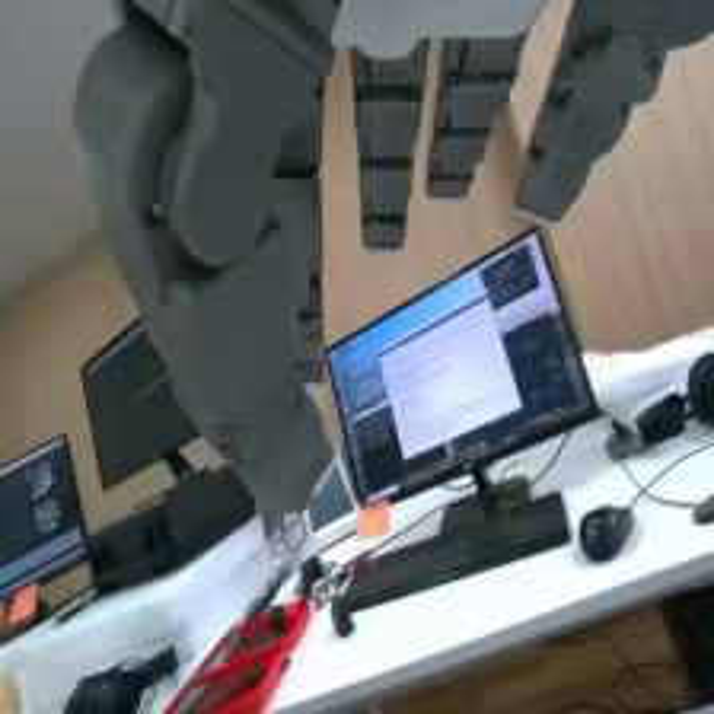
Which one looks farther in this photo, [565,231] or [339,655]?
[565,231]

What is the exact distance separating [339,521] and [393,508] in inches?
8.29

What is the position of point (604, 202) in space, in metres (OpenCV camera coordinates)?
(1.250, -0.596, 2.239)

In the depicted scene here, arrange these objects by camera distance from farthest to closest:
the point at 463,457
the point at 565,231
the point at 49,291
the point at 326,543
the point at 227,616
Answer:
the point at 49,291, the point at 565,231, the point at 326,543, the point at 227,616, the point at 463,457

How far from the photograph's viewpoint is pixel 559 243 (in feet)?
7.573

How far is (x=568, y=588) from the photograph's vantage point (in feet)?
1.875

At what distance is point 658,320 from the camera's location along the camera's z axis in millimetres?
2181

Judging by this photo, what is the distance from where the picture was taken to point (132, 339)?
134.6 centimetres

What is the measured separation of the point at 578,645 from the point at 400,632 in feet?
4.403

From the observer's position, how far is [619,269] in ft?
7.291

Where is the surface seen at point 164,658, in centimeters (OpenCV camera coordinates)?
(-41.0, 47.4, 89.9)

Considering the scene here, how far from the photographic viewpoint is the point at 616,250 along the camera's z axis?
87.62 inches

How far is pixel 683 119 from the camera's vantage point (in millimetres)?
2144

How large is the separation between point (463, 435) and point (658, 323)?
5.842 feet

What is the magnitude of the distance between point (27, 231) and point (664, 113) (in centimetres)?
393.6

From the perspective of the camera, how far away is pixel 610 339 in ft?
7.367

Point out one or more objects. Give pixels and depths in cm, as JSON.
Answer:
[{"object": "mouse", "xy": [607, 533], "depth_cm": 59.3}, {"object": "lit monitor", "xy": [438, 384], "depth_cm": 99.1}, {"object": "keyboard", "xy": [454, 559], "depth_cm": 76.7}]

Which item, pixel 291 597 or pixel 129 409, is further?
pixel 129 409
